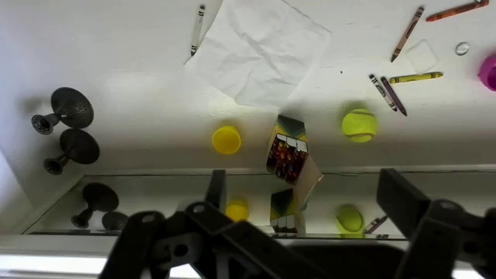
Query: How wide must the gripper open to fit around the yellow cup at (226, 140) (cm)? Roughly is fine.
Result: 6 cm
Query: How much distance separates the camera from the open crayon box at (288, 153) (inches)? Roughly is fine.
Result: 20 in
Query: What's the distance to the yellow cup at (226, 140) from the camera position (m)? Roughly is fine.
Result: 0.59 m
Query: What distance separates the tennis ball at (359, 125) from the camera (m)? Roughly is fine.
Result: 0.51 m
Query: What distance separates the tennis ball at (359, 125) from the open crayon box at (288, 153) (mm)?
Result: 138 mm
